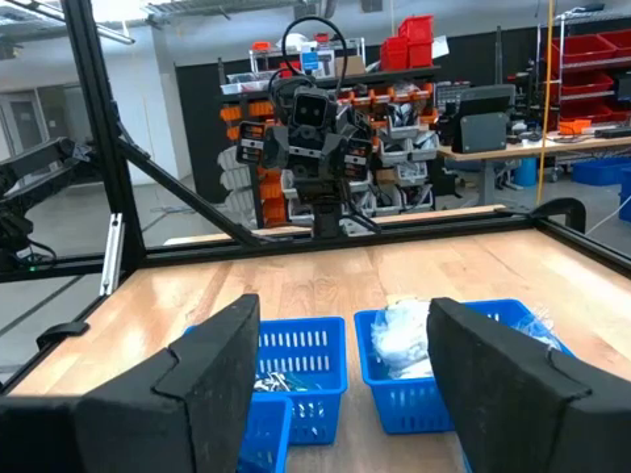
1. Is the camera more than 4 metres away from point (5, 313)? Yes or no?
no
